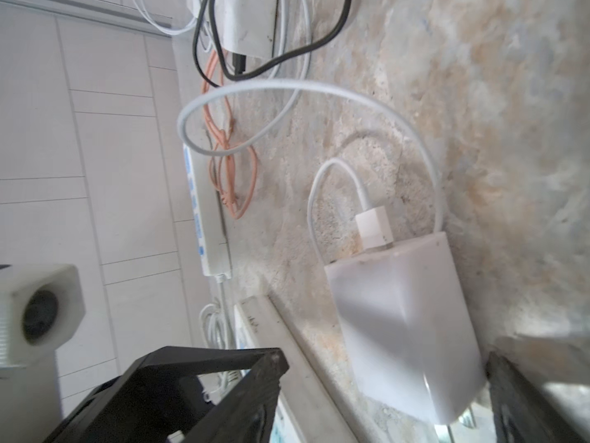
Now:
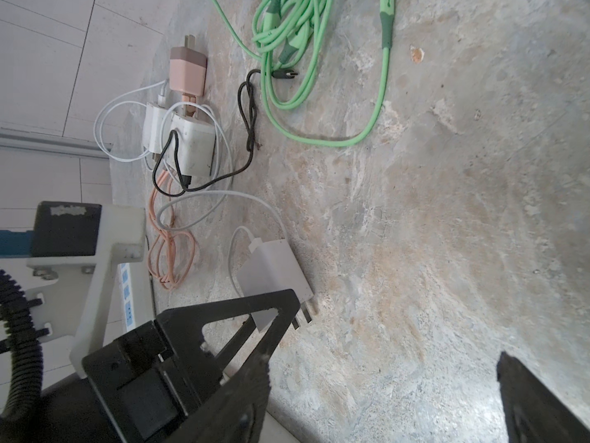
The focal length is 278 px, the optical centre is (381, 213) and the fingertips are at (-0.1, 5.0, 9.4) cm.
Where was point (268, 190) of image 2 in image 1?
[378, 91]
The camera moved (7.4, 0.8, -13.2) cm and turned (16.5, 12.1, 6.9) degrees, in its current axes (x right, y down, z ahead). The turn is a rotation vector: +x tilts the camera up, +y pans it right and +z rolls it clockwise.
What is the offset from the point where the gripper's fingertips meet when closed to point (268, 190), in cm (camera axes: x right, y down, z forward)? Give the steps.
In image 1: (378, 91)
Lens distortion: small
With the camera's turn undone = (378, 91) rotated by (-16.5, -12.1, -6.9) degrees = (311, 181)
Parallax in x = 311 - 268 = 43 px
Pixels from centre = 311 - 381 = -70 px
Depth = (focal length · move right - pixels from centre · move ahead) / parallax = (278 · 7.4 - (-70) · (-13.2)) / 43 = (2057.2 - 924) / 43 = 1133.2 / 43 = 26.4 cm
Right of the camera ≈ -10.8 cm
Down from the camera ≈ -2.0 cm
Offset = (right, down, depth) - fingertips = (-10.8, -2.0, 26.4) - (-0.1, 5.0, 9.4) = (-10.7, -7.0, 17.0) cm
Is that point where the fingertips would close? no
